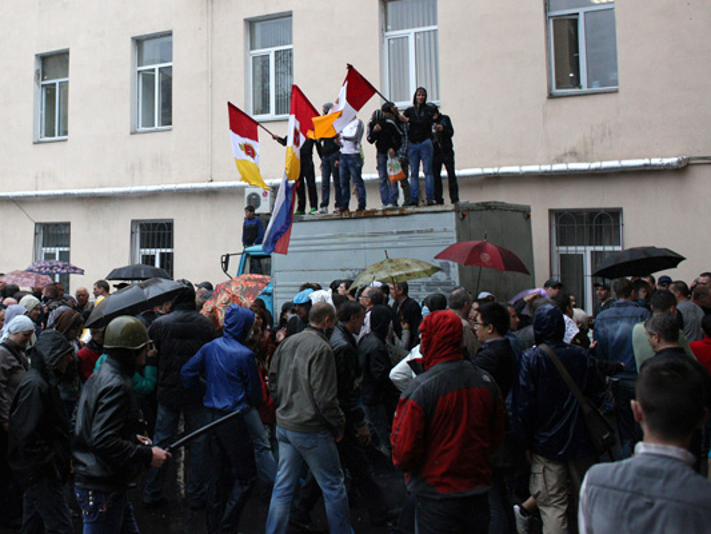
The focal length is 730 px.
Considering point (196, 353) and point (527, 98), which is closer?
point (196, 353)

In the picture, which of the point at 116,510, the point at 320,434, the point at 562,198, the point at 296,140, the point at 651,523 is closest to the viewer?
the point at 651,523

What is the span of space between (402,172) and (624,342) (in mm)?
5944

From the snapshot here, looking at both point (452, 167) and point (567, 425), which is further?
point (452, 167)

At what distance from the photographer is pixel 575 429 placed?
190 inches

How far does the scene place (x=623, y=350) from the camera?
6762 mm

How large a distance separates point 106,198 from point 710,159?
12813 millimetres

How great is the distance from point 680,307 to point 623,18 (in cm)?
642

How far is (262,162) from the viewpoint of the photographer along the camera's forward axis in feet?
50.7

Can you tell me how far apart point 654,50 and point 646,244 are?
10.5 ft

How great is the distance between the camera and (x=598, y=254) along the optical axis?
12547 mm

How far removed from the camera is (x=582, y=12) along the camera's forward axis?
12801mm

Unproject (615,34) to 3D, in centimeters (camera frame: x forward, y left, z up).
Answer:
(1246, -444, 397)

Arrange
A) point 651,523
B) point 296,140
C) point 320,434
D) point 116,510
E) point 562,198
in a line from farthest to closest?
point 562,198, point 296,140, point 320,434, point 116,510, point 651,523

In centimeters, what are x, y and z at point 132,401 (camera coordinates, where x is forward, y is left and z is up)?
(452, 136, -82)

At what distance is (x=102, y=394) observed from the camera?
4.38 m

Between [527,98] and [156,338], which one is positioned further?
[527,98]

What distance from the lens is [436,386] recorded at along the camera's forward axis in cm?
400

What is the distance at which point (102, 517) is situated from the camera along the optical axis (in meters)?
4.43

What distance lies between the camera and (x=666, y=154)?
11781mm

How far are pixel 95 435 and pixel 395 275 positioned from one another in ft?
15.4

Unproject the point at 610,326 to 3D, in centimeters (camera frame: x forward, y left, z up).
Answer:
(690, -241, -56)

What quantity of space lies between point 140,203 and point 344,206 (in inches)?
254
